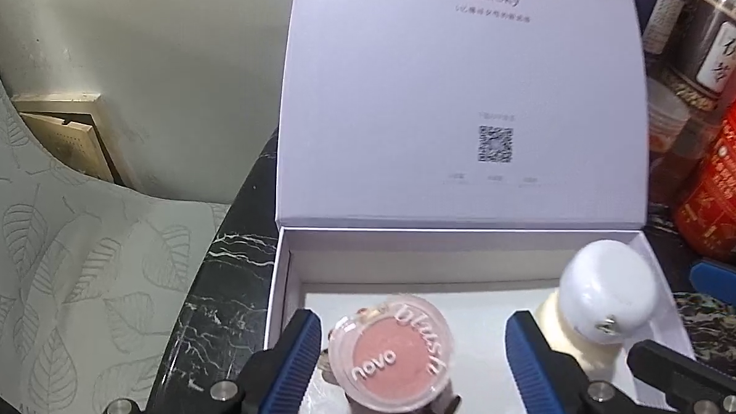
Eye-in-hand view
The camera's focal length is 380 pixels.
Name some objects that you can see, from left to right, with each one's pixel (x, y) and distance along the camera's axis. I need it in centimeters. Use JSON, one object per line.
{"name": "pink blush compact", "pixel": [392, 356], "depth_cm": 15.7}
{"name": "white capped bottle", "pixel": [608, 291], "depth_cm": 14.9}
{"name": "clear plastic jar", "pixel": [667, 174], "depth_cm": 28.0}
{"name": "clear plastic jar", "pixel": [668, 114], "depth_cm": 21.1}

